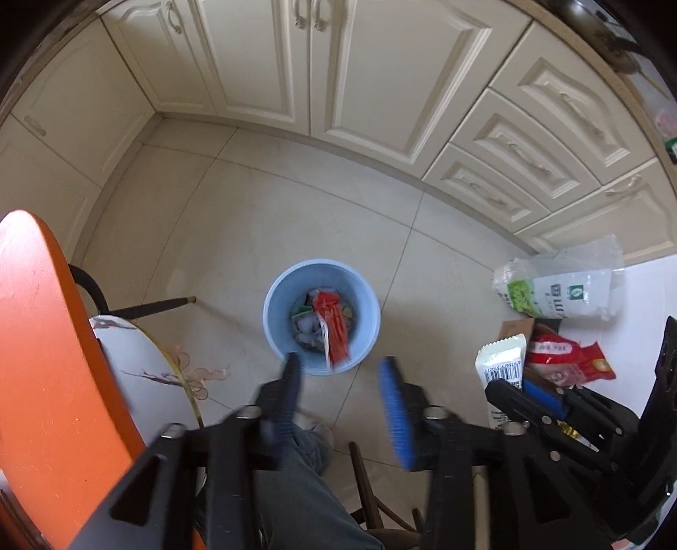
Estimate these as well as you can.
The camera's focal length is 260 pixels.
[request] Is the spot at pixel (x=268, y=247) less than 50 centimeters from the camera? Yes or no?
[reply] no
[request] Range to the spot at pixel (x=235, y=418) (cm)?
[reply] roughly 7 centimeters
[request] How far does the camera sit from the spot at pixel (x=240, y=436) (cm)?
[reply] roughly 6 centimeters
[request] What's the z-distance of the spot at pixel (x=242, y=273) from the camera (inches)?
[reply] roughly 28 inches
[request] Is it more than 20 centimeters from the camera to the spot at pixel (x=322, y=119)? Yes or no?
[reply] yes
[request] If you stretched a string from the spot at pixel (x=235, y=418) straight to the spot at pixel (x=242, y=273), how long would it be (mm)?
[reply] roughly 680 millimeters
